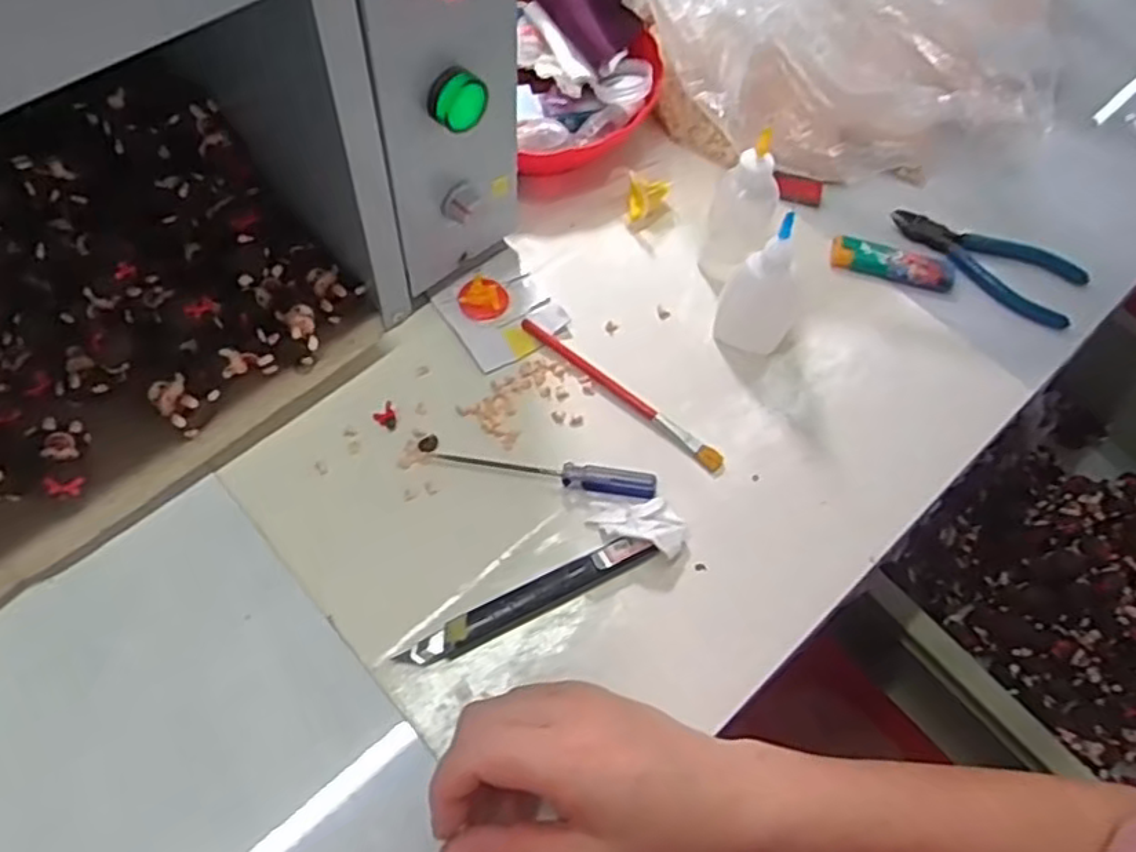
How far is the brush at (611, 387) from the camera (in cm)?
47.0
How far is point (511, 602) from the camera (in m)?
0.397
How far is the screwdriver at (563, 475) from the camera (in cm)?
43.8
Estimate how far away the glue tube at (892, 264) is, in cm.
53.0
